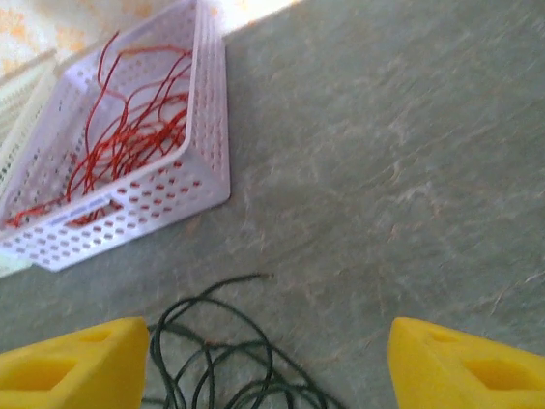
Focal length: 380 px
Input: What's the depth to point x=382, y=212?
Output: 0.283 metres.
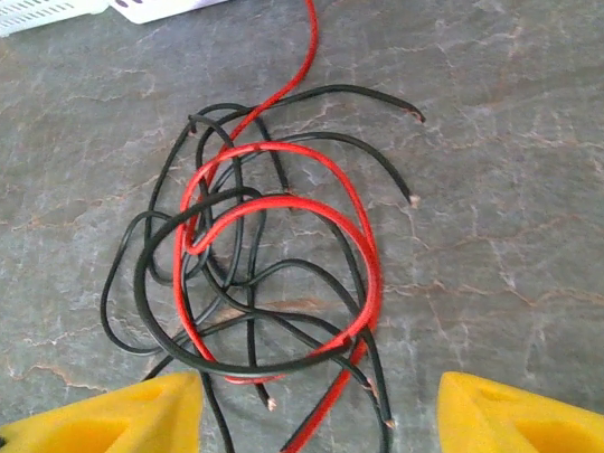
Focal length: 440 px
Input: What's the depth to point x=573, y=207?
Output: 0.147 metres.
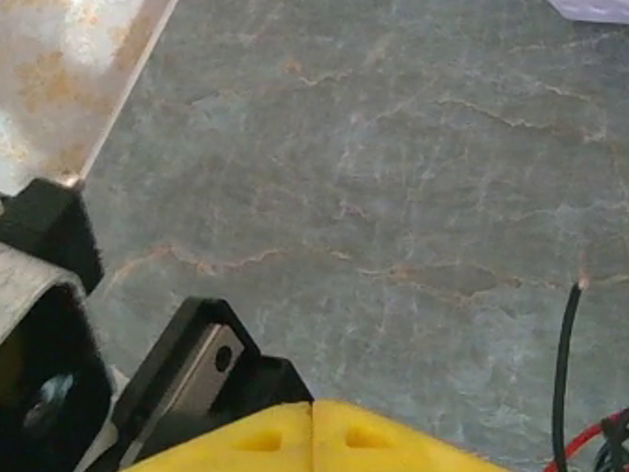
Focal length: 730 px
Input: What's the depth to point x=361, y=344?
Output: 0.401 metres.
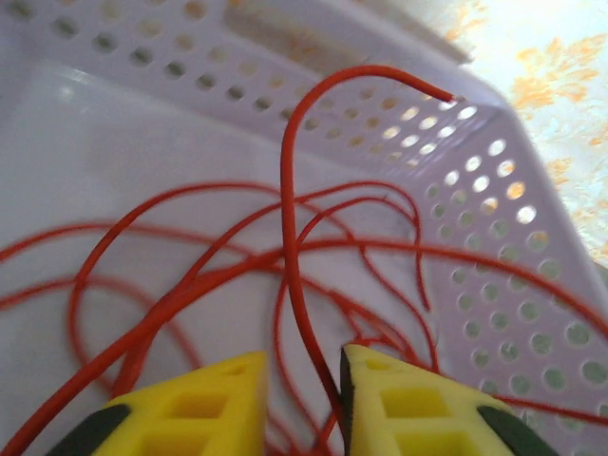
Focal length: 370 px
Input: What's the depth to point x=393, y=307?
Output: 0.195 metres.
